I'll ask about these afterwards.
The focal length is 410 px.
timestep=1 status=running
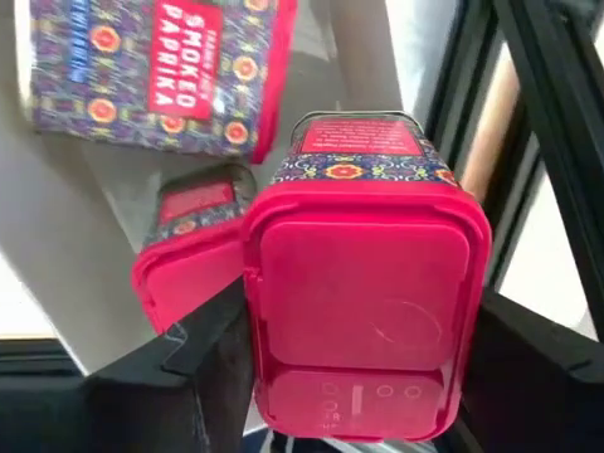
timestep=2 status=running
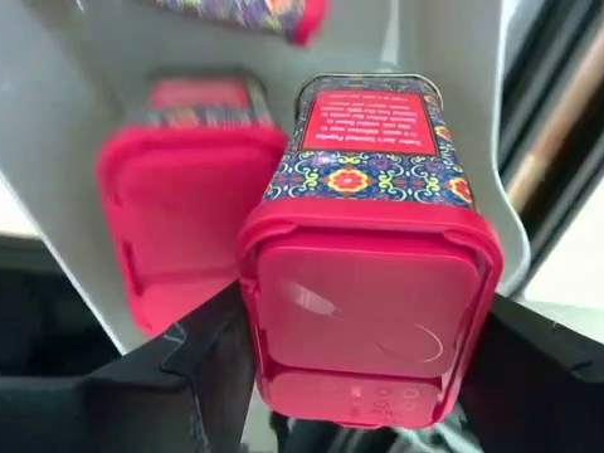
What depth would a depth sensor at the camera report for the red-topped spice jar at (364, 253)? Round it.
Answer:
7 cm.
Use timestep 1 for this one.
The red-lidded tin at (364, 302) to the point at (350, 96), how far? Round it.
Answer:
15 cm.
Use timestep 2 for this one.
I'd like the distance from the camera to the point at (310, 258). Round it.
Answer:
7 cm.
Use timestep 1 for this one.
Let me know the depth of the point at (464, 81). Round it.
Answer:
21 cm.
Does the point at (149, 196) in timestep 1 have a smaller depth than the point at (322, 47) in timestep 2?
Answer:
No.
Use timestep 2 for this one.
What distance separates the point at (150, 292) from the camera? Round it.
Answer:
13 cm.
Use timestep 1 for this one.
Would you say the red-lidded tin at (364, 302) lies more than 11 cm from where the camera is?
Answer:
No.
